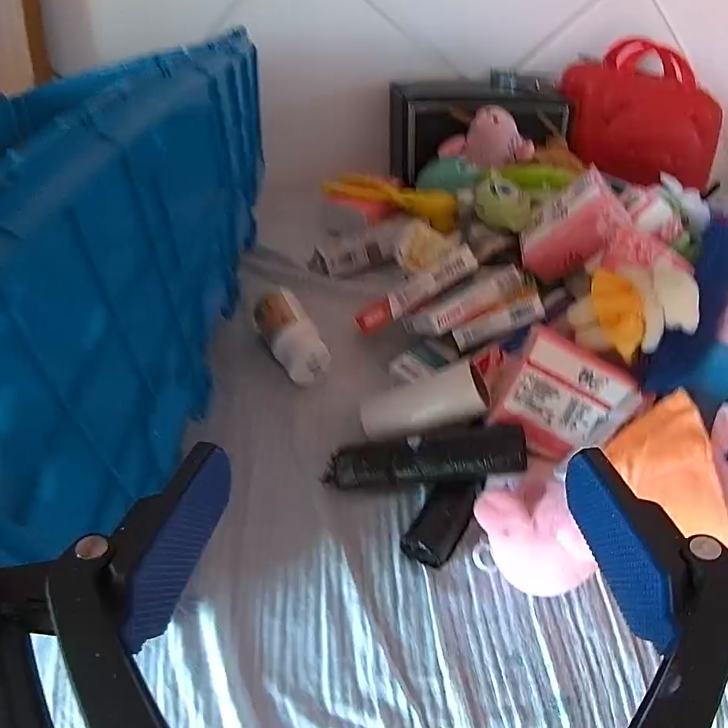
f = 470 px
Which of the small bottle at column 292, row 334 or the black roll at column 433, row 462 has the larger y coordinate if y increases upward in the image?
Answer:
the small bottle
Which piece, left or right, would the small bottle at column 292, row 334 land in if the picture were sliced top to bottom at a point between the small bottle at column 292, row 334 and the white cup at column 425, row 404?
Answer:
left
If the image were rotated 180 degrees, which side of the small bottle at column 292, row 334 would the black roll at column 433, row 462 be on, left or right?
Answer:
left
